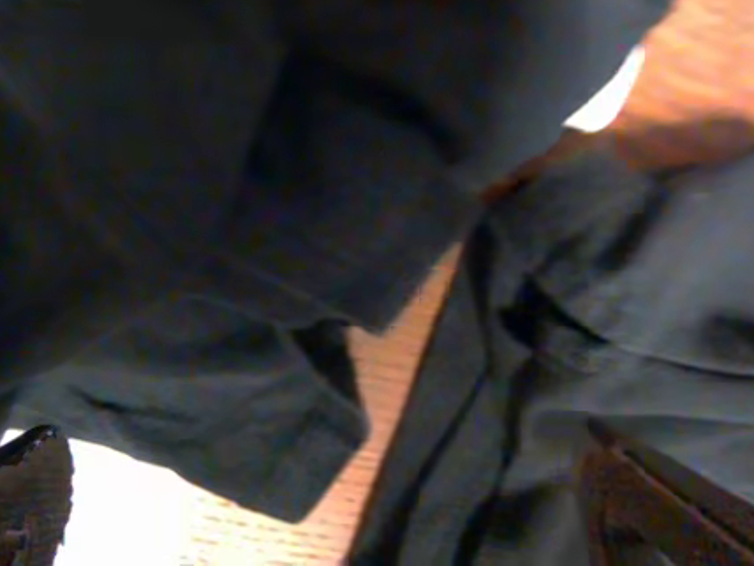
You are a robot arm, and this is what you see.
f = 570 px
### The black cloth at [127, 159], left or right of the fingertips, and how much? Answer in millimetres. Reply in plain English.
Close to 31 millimetres left.

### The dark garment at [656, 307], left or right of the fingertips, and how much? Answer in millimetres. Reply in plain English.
Close to 88 millimetres right.

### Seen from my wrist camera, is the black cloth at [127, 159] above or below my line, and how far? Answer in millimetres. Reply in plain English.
Shift 42 millimetres up to line up.

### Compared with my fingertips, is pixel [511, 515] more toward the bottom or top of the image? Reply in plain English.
Pixel [511, 515] is closer to the bottom edge than the fingertips.

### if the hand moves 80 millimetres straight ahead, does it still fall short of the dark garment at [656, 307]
no

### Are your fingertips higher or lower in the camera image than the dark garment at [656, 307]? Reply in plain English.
In the camera image, the fingertips appear lower than the dark garment at [656, 307].

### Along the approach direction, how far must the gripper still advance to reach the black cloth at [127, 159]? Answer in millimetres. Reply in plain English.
About 26 millimetres, forward only.

